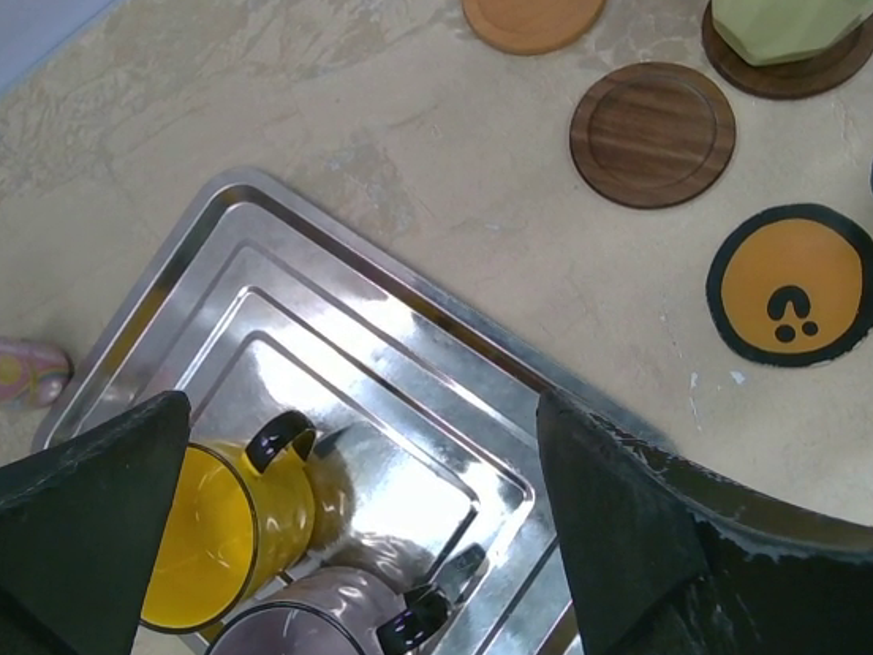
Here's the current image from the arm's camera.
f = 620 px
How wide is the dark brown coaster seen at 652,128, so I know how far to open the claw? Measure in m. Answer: 0.089 metres
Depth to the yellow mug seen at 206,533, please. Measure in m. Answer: 0.370 metres
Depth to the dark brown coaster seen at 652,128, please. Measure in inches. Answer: 13.9 inches
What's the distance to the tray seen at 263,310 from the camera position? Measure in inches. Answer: 15.7 inches
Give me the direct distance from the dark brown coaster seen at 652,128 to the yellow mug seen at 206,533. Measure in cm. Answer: 35.6 centimetres
